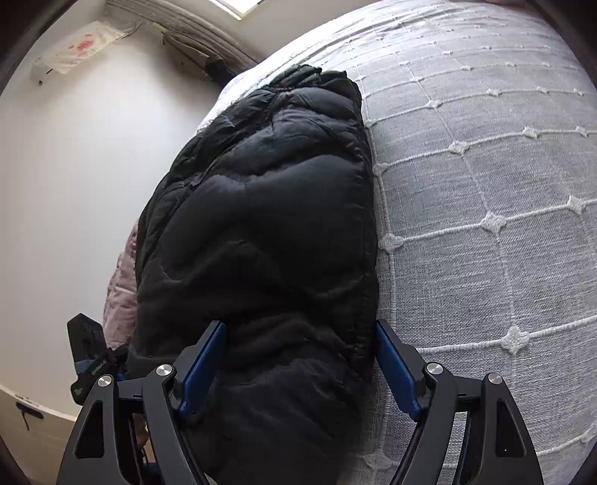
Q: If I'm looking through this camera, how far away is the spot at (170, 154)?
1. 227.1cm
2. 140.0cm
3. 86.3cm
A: 2
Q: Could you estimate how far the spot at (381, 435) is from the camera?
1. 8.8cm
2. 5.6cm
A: 1
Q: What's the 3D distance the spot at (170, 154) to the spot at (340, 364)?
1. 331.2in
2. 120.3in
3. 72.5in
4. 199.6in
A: 3
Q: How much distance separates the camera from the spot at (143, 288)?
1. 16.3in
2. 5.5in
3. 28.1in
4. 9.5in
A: 2
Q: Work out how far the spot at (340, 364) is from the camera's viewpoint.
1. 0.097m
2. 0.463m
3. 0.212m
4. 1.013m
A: 1
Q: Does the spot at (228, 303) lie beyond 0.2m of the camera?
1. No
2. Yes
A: 1
